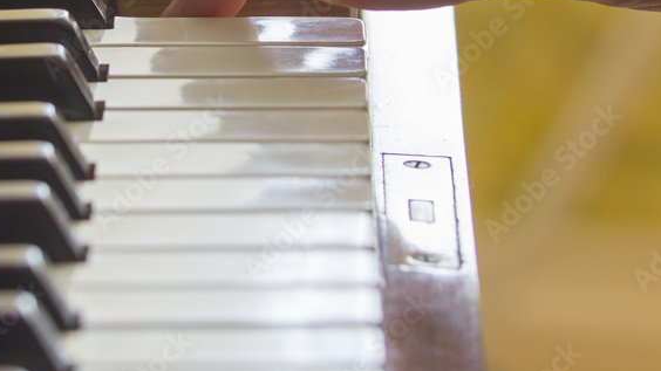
The point at (200, 2) or the white piano key at (219, 270), which one's closer?
the white piano key at (219, 270)
Estimate the distance between the camera and the point at (117, 54).
282 millimeters
Quick sanity check: the point at (213, 244) more than 500 millimeters out from the camera? True or false?
false
Quick one: depth of the point at (222, 283)?
239 millimeters
